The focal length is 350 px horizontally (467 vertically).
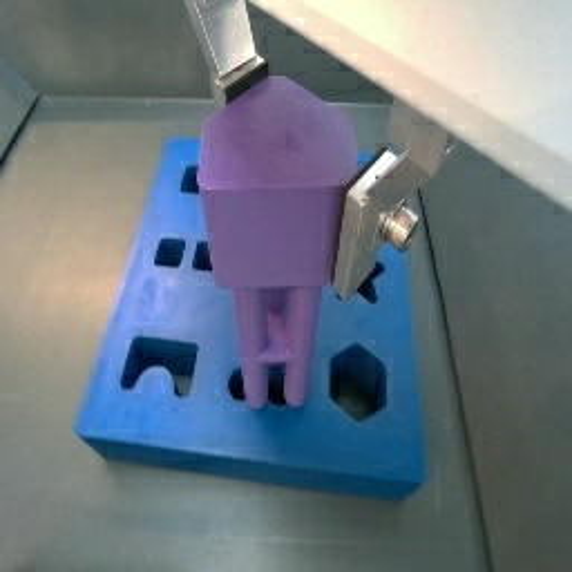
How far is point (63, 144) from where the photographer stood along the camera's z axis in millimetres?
428

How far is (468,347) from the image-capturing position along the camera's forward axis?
290 mm

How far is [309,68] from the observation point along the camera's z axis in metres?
0.43

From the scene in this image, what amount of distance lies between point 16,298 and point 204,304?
20.5cm

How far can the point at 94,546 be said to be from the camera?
0.796 feet

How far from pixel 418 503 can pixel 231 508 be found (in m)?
0.14

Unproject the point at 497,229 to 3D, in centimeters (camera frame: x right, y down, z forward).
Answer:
(18.8, -3.7, 29.9)

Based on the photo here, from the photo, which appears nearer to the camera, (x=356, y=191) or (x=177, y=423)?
(x=356, y=191)

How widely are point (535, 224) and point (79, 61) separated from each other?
1.708 ft

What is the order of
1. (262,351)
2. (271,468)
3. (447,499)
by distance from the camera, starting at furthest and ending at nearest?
1. (447,499)
2. (271,468)
3. (262,351)

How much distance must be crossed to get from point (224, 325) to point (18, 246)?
25.5 centimetres

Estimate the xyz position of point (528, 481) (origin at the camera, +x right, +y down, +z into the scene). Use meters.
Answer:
(0.165, 0.098, 0.229)

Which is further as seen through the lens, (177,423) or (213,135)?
(177,423)

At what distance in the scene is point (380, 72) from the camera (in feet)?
0.24

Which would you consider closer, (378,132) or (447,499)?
(447,499)

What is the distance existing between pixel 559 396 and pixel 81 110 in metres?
0.55

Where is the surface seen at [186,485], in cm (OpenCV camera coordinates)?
(-7.0, 11.3, 26.0)

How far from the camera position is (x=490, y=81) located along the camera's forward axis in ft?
0.20

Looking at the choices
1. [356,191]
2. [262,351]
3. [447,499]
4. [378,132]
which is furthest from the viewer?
[378,132]

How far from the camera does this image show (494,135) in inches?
2.51

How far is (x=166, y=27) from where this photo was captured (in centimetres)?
41.5

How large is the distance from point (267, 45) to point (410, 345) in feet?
1.05

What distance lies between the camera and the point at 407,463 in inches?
8.58
